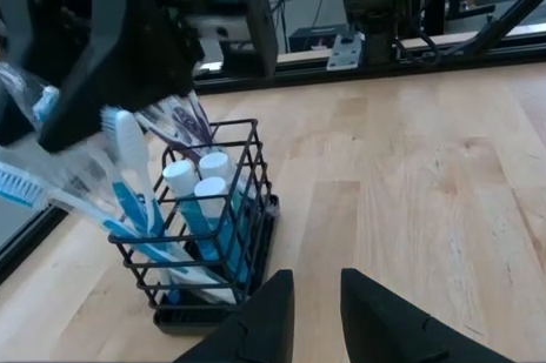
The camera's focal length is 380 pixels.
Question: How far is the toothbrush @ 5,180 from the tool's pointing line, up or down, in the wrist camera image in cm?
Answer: 0.4 up

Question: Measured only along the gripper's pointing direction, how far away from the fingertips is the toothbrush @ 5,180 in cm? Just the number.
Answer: 10.1

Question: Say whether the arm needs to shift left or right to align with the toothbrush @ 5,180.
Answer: left

